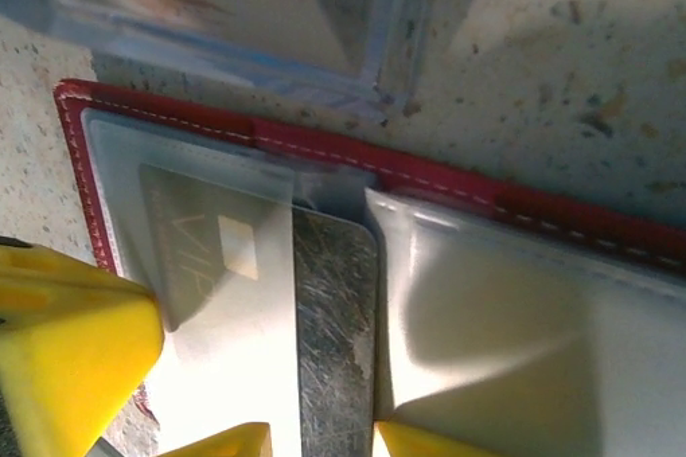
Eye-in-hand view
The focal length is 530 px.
Q1. Answer left or right: which side of the chip at pixel [238, 249] is the hand on in the photo?
A1. Right.

Q2. On the screen, to get to the chip at pixel [238, 249], which vertical direction does the dark scratched credit card at pixel [332, 328] need to take?
A2. Up.

Q3. Would 0.037 meters of travel straight ahead put the fingertips further forward than the chip at pixel [238, 249]? Reply YES or NO.
A3. YES.

